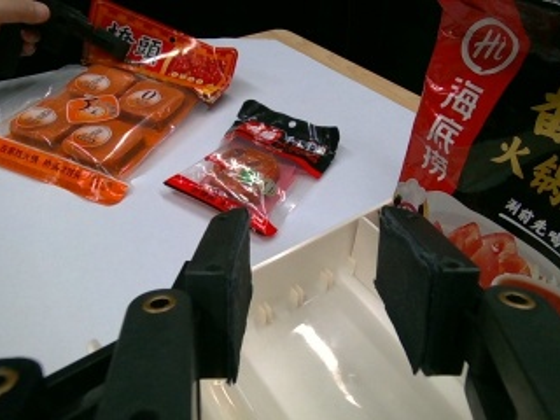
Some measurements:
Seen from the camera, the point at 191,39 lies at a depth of 19 in.
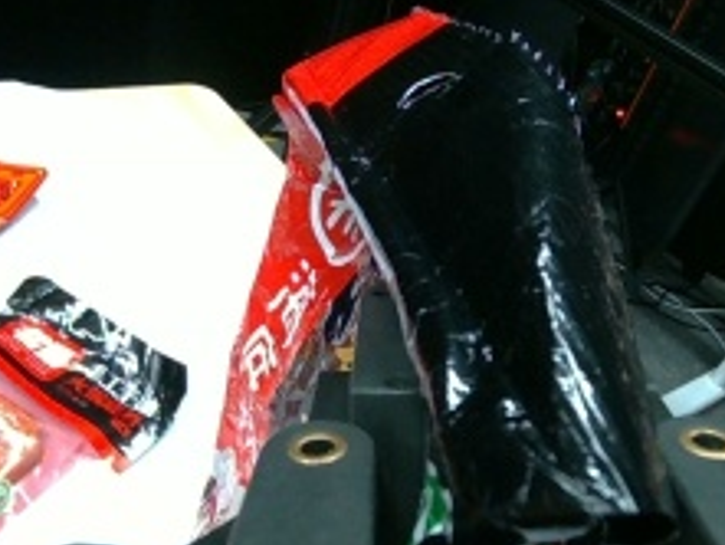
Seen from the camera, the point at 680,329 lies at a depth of 71 in.
